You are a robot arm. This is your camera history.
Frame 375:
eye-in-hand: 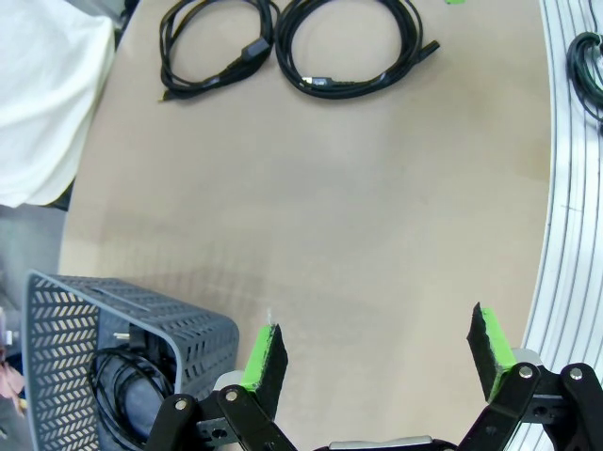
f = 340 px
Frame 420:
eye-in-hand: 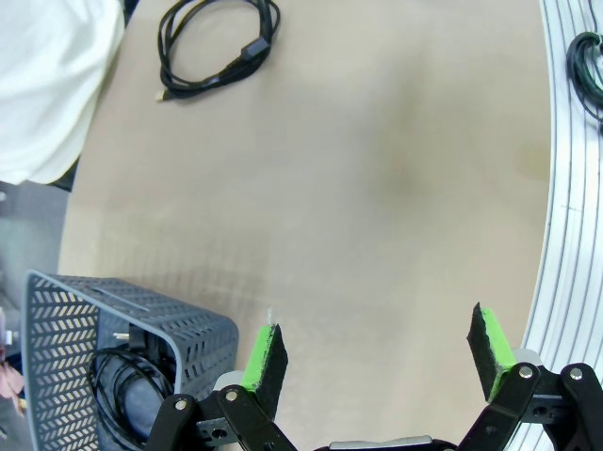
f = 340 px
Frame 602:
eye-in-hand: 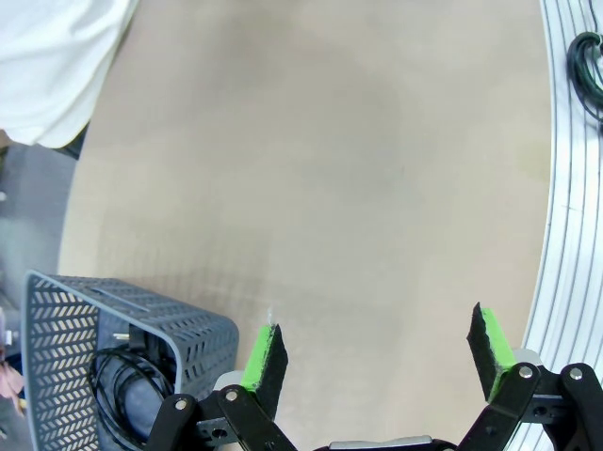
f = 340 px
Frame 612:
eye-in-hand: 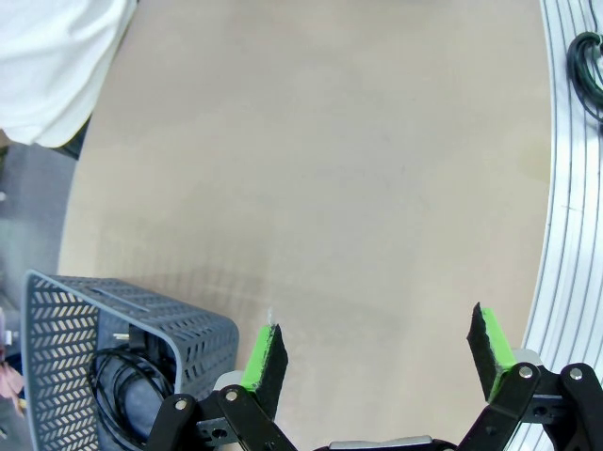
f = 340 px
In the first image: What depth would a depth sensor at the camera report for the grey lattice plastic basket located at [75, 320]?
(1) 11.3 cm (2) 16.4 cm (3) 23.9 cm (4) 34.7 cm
(4)
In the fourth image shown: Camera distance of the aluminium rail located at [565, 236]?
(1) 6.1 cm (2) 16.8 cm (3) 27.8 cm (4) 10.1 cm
(3)
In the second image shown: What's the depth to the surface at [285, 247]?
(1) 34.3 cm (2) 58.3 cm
(1)
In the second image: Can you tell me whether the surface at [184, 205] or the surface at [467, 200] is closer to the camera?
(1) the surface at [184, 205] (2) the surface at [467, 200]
(2)
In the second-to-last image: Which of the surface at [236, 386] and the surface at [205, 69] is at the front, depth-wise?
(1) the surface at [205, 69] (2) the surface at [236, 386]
(2)
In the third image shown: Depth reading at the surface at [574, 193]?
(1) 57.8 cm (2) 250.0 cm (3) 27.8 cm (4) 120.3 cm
(3)
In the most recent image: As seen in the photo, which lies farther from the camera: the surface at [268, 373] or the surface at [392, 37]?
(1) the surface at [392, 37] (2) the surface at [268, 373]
(1)
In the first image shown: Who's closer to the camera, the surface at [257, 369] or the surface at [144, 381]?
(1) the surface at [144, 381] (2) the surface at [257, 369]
(2)
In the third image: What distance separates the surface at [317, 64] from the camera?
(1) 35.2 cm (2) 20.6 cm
(1)
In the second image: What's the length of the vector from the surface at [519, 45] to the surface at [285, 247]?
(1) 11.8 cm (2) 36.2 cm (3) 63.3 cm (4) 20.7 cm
(2)
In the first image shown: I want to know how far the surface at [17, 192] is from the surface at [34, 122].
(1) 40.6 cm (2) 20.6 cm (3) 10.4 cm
(3)
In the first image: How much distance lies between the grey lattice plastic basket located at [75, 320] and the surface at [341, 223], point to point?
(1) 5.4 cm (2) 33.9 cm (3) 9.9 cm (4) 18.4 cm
(2)
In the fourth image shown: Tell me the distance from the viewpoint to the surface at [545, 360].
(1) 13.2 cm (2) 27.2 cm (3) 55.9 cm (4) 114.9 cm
(2)
